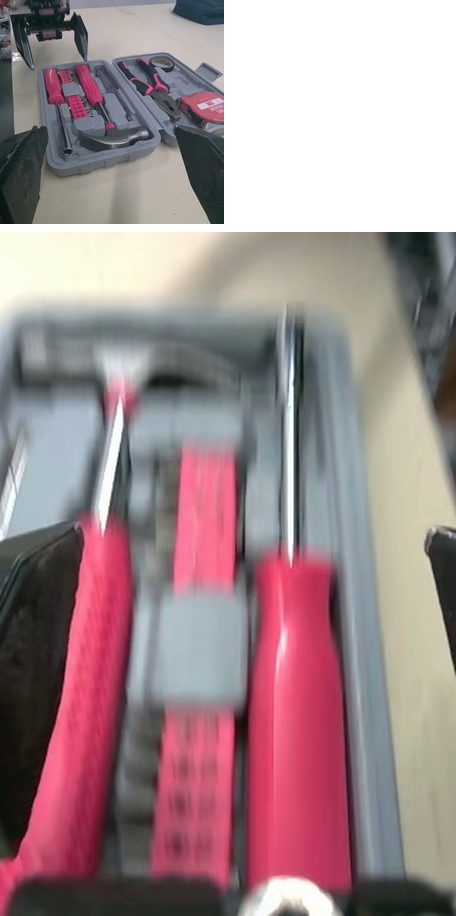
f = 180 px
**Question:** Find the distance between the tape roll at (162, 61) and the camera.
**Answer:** Maybe 0.351 meters.

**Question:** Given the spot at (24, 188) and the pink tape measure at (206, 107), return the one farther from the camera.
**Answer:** The pink tape measure at (206, 107) is deeper.

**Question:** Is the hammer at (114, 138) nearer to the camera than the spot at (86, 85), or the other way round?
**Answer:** The hammer at (114, 138) is nearer the lens.

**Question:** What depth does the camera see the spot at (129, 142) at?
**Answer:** The camera is 0.195 meters from the spot at (129, 142).

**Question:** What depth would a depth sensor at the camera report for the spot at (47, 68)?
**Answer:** About 0.293 meters from the camera.

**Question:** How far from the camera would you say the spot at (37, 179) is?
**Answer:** Roughly 0.078 meters from the viewpoint.

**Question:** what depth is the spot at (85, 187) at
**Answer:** It's 0.169 meters away.

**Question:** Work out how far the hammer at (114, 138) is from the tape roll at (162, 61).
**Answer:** Around 0.220 meters, point to point.

